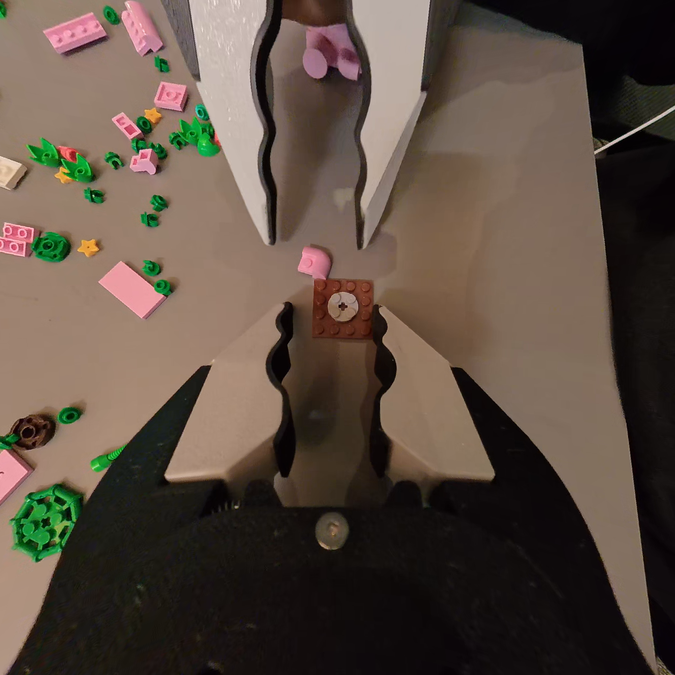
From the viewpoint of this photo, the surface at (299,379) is 5.7 in away.
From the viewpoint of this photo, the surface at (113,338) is 5.8 in away.
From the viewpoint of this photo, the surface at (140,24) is 7.1 in away.
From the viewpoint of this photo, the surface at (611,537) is 5.3 in away.
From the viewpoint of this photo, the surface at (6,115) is 6.8 in away.
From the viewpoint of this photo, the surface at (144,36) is 7.0 in away.
